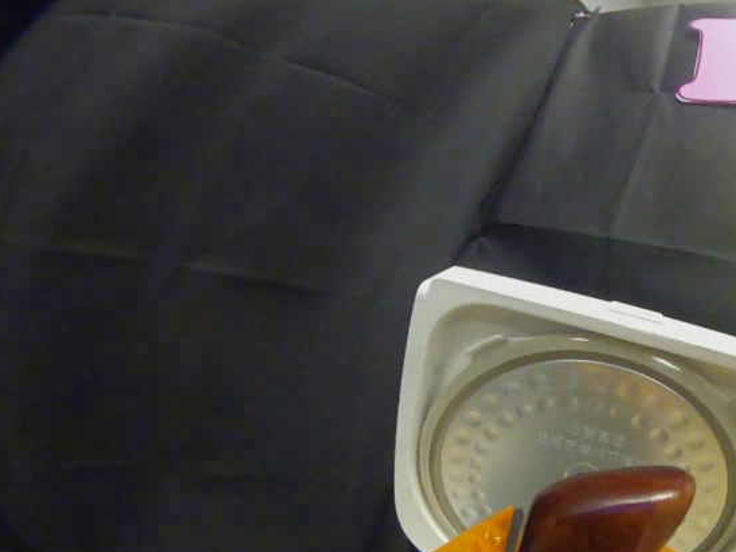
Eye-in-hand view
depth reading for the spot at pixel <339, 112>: 94 cm
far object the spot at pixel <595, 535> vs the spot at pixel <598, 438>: The spot at pixel <598, 438>
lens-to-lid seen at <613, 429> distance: 17 cm
